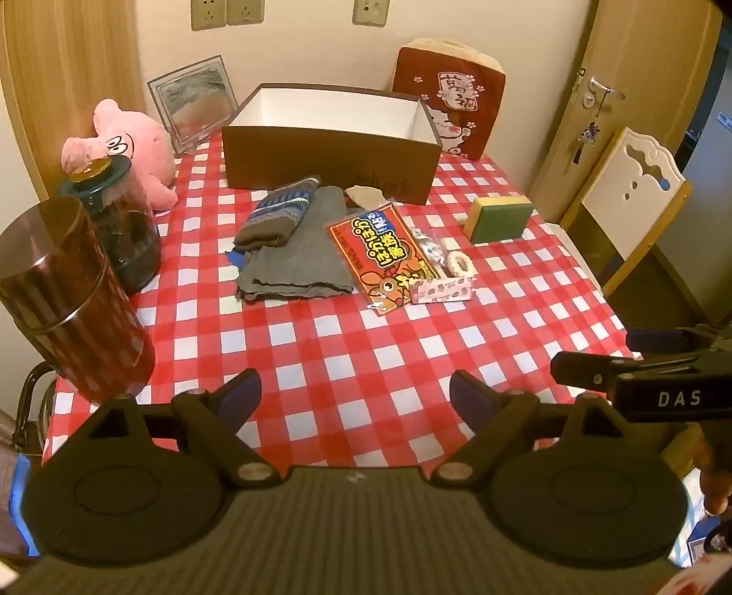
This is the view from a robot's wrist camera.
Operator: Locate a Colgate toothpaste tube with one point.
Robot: can't see any Colgate toothpaste tube
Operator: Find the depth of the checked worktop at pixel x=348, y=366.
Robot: approximately 36.1 cm
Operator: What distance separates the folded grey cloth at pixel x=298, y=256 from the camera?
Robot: approximately 41.8 cm
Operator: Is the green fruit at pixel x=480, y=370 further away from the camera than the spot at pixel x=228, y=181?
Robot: not in this picture
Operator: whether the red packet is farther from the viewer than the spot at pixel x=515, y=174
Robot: no
